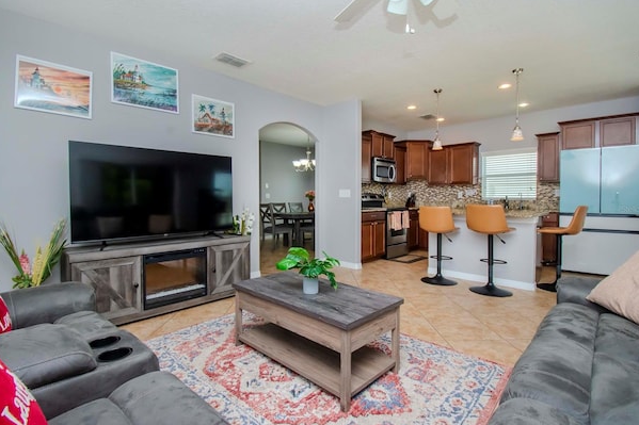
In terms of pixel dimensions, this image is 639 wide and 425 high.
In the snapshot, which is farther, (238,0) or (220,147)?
(220,147)

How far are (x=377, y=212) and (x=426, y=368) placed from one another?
3.68 meters

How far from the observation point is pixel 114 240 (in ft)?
9.93

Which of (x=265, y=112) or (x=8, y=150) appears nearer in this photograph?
(x=8, y=150)

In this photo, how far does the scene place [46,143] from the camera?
2.84m

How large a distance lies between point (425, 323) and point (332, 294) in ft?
4.23

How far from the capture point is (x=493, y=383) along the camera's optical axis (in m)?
1.99

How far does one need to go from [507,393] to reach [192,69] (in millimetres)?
4151

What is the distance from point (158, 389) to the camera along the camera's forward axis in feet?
3.90

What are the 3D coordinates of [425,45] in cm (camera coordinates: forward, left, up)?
(327, -109, 174)

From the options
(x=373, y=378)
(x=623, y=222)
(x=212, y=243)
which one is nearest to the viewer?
(x=373, y=378)

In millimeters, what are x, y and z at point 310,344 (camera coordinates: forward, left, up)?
(2271, 61, -942)

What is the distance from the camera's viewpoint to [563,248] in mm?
4949

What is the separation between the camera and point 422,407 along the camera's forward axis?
69.7 inches

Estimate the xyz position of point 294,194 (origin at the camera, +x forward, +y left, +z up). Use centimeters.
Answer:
(965, 75, 56)

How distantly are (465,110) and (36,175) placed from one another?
6108 mm

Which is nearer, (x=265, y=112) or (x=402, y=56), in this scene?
(x=402, y=56)

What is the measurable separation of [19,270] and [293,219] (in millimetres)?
4549

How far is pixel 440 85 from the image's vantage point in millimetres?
4452

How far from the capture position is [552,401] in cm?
108

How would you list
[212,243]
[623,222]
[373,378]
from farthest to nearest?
1. [623,222]
2. [212,243]
3. [373,378]

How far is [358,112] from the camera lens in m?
5.10

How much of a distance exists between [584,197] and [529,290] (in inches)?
77.6
